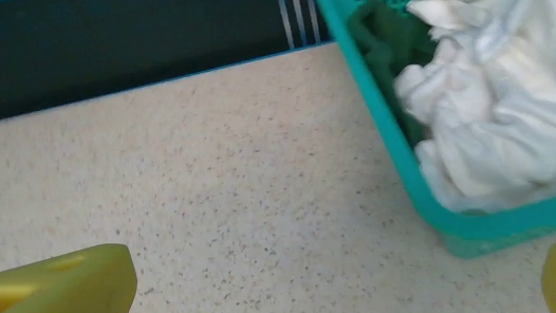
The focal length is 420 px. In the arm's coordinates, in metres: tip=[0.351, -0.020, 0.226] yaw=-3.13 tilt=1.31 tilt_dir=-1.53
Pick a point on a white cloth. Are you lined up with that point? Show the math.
White cloth: at (539, 96)
Going straight down, the gripper lands: below the picture
Gap right in the picture ~ 0.139 m
Gap up in the picture ~ 0.192 m
Picture right, in the arm's axes = (cos(yaw), sin(yaw)) = (cos(-3.13), sin(-3.13)) = (-1.000, -0.012)
Picture up, in the arm's axes = (-sin(yaw), cos(yaw)) = (0.012, -1.000)
Move = gap right * picture right + gap up * picture up = 0.139 * (-1.000, -0.012) + 0.192 * (0.012, -1.000) = (-0.137, -0.194) m
Target = tip + move = (0.351, -0.020) + (-0.137, -0.194) = (0.214, -0.214) m
Length of the move = sqrt((-0.137)**2 + (-0.194)**2) = 0.237 m
Lined up (within 0.02 m)? 0.237 >= 0.02, so no
